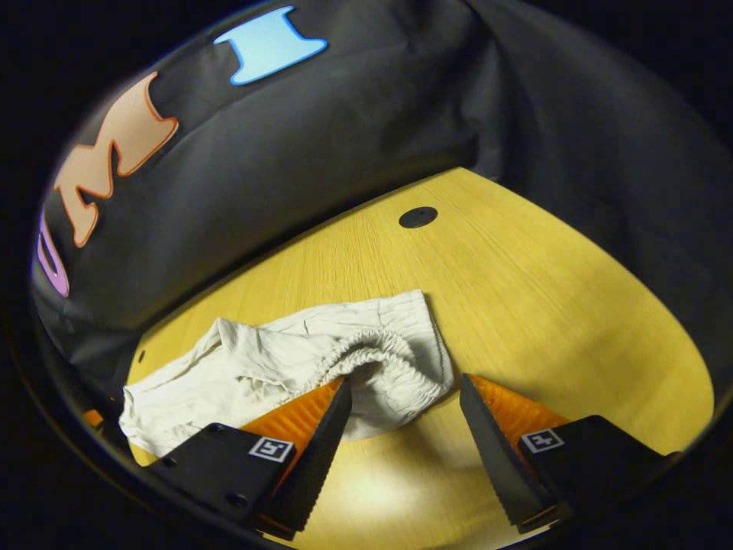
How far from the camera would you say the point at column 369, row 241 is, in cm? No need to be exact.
31 centimeters
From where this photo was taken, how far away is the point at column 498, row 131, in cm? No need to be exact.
33 centimeters
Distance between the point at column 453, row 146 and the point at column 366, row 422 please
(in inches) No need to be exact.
17 inches
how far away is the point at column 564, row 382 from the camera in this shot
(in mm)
102 millimeters
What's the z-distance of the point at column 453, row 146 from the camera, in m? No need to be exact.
0.35 meters
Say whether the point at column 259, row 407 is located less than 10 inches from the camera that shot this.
Yep
